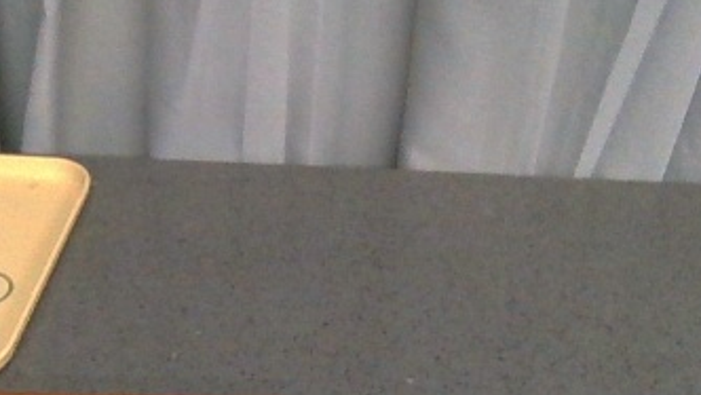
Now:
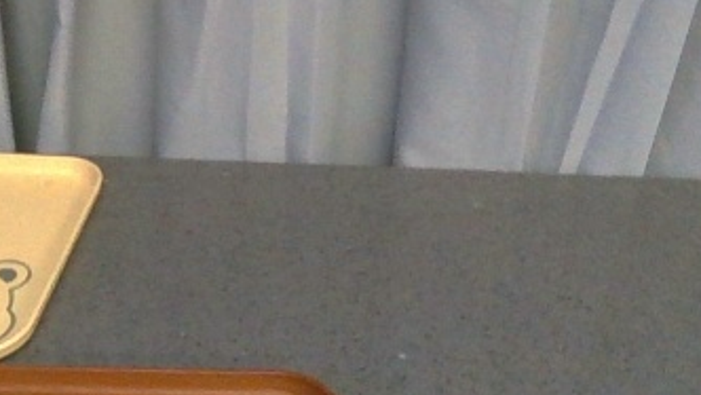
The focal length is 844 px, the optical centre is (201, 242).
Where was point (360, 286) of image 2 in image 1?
[364, 302]
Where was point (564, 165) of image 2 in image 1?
[580, 169]
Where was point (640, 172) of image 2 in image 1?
[660, 177]
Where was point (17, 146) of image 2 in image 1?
[1, 145]
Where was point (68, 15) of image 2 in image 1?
[54, 8]
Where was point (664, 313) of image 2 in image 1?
[689, 334]
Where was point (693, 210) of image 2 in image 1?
out of view
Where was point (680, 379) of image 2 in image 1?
out of view
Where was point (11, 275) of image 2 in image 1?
out of view
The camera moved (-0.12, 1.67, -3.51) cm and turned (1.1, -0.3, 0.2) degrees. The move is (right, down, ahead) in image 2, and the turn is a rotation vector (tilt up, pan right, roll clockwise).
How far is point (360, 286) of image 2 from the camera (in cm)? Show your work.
Same point in image 1: (364, 302)
Lens distortion: small
Corrected for the turn = (364, 302) rotated by (-1.1, 0.3, -0.2) degrees = (369, 318)
Shift in y = 318 - 286 = 32 px
Pixels from centre = 318 - 242 = 76 px
Depth = (focal length * move down - pixels from centre * move ahead) / shift = (844 * 1.67 - 76 * (-3.51)) / 32 = (1409.48 - (-266.76)) / 32 = 1676.24 / 32 = 52.4 cm
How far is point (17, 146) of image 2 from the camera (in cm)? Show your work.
Same point in image 1: (1, 145)
Lens distortion: small
Corrected for the turn = (1, 145) rotated by (-1.1, 0.3, -0.2) degrees = (6, 162)
Shift in y = 162 - 146 = 16 px
Pixels from centre = 162 - 242 = -80 px
Depth = (focal length * move down - pixels from centre * move ahead) / shift = (844 * 1.67 - (-80) * (-3.51)) / 16 = (1409.48 - 280.8) / 16 = 1128.68 / 16 = 70.5 cm
